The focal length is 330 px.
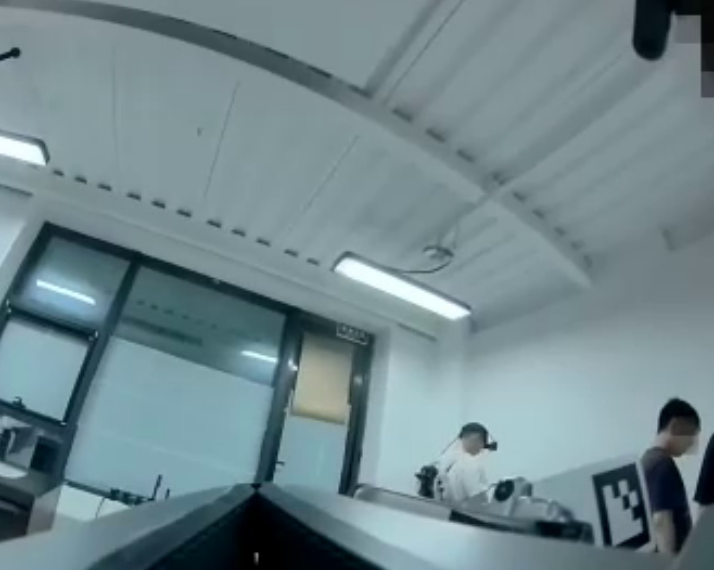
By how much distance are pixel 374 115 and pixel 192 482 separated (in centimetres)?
291.1

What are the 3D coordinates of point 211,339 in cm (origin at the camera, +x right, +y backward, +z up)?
(-131.3, -276.0, -48.5)

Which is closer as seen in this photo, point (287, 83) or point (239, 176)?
point (287, 83)

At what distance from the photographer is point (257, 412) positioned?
106.66 inches

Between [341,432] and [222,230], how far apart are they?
2.258 m

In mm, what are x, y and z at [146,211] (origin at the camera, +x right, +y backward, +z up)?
(-1732, -2399, 686)

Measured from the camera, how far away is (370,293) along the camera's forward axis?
336.3cm

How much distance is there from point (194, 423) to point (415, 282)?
212.4 cm

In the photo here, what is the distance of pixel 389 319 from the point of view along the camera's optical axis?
3441 millimetres

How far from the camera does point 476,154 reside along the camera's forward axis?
1998 mm

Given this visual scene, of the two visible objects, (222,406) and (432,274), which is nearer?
(222,406)

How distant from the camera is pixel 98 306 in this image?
2.275 metres

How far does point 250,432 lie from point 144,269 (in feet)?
6.051

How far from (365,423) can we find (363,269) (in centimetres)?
172.0

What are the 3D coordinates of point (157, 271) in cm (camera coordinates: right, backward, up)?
(-185.3, -272.1, 16.8)

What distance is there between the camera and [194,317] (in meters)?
2.753

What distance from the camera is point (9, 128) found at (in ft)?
5.103

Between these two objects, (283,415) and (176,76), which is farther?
(283,415)

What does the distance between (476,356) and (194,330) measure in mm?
2822

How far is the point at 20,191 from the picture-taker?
6.229ft

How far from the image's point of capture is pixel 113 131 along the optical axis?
1786mm
